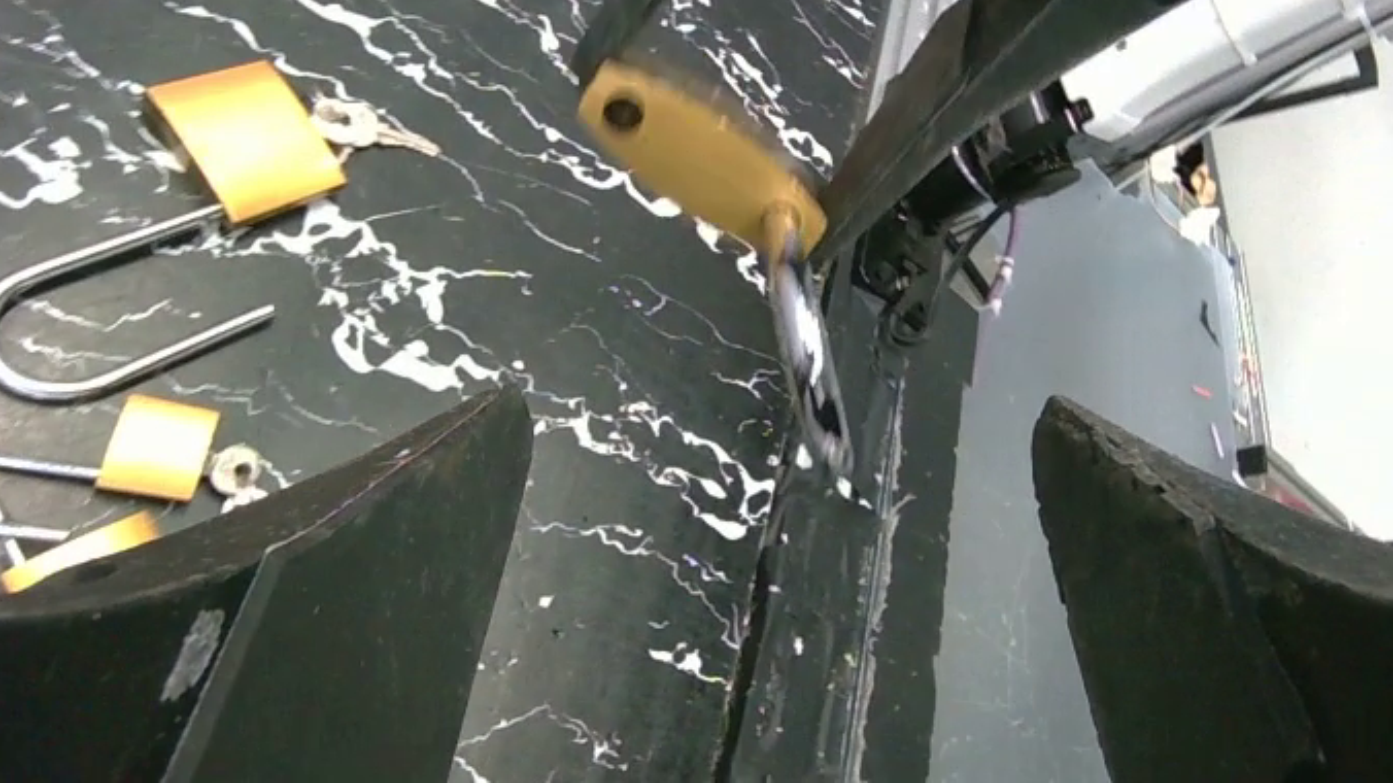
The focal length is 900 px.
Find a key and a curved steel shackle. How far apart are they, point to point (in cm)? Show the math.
Key: at (349, 124), depth ~ 36.4 cm
Curved steel shackle: at (71, 262), depth ~ 28.4 cm
Difference in the image plane ~ 7.9 cm
Depth difference = 36.4 - 28.4 = 8.0 cm
Distance = sqrt(difference in the image plane**2 + depth difference**2) = sqrt(7.9**2 + 8.0**2) = 11.2 cm
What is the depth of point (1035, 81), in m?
0.147
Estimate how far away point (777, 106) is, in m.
0.567
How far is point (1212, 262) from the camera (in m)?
0.975
